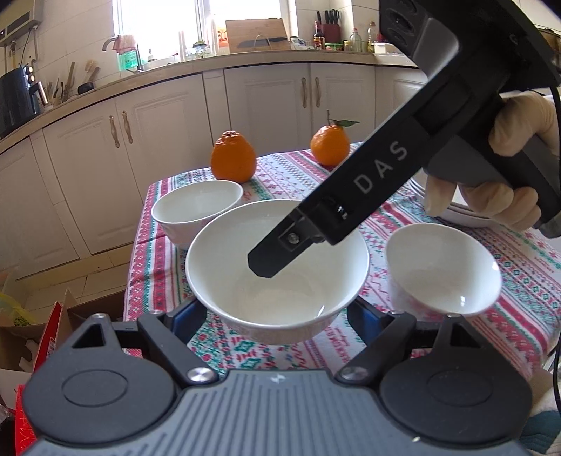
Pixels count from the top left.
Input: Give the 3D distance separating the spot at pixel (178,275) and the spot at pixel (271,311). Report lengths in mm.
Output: 147 mm
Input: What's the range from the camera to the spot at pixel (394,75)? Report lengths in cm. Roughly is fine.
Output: 97 cm
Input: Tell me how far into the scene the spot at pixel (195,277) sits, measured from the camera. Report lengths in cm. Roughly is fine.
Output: 14 cm
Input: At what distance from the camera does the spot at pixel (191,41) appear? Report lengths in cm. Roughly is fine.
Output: 114 cm
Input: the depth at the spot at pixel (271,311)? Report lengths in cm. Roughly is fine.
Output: 17 cm
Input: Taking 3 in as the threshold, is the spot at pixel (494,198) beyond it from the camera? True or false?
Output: True
